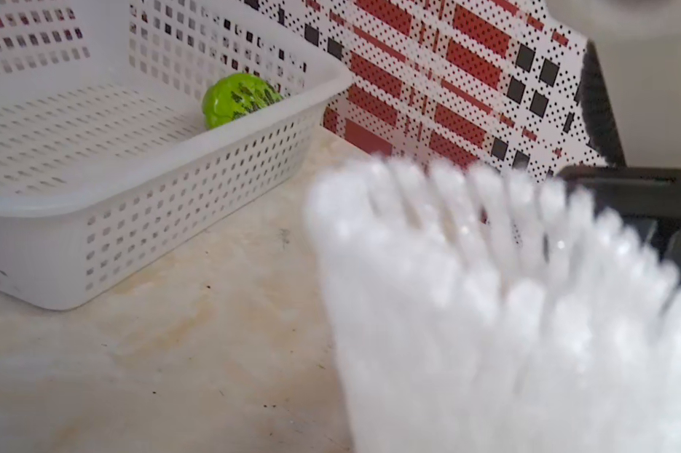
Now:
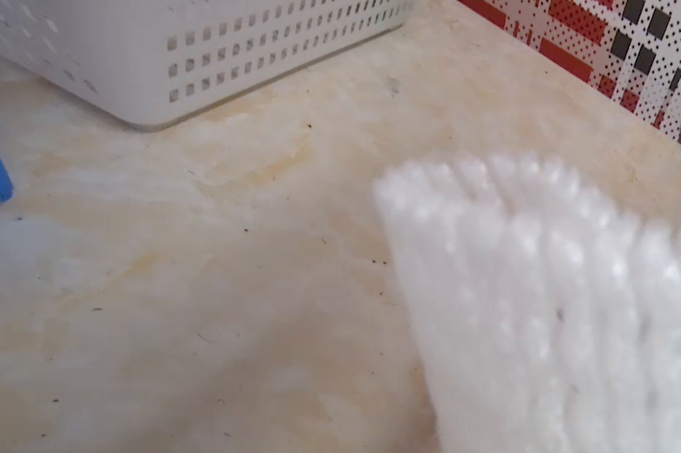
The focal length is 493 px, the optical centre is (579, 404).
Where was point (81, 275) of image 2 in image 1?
[14, 452]
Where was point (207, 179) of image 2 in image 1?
[119, 349]
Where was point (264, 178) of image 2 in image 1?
[169, 342]
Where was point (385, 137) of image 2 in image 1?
[276, 288]
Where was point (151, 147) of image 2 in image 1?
[68, 326]
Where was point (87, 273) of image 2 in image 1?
[19, 449]
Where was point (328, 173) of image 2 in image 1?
[225, 329]
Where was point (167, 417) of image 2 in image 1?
out of view
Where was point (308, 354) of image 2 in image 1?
out of view
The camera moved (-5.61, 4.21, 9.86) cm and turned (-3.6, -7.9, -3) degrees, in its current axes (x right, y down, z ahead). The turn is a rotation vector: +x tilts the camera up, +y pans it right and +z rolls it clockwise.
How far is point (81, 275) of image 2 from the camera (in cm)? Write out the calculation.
Same point in image 1: (14, 452)
Lens distortion: small, but non-square pixels can throw off triangulation
Depth ≈ 20.7 cm
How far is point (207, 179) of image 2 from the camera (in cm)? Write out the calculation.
Same point in image 1: (119, 349)
Lens distortion: small, but non-square pixels can throw off triangulation
Depth ≈ 26.0 cm
